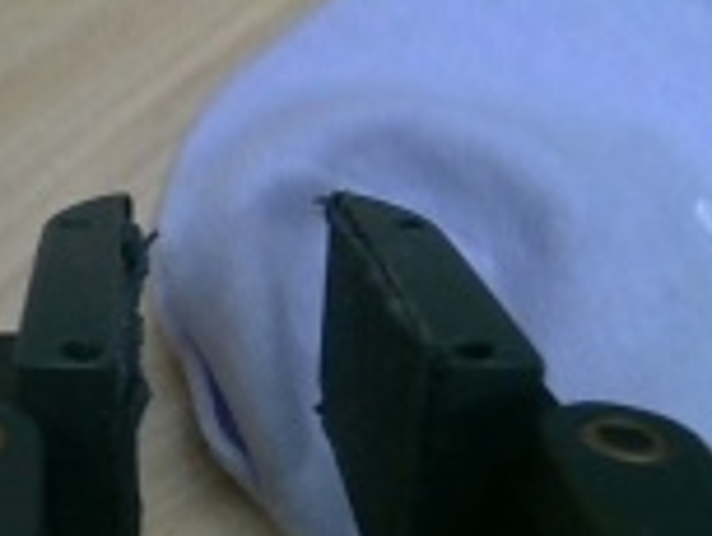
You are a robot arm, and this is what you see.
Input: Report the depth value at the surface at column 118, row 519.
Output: Roughly 7.7 cm.
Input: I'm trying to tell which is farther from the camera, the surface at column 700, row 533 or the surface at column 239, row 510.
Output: The surface at column 239, row 510.
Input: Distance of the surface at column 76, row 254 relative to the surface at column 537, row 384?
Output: Roughly 3.9 cm.
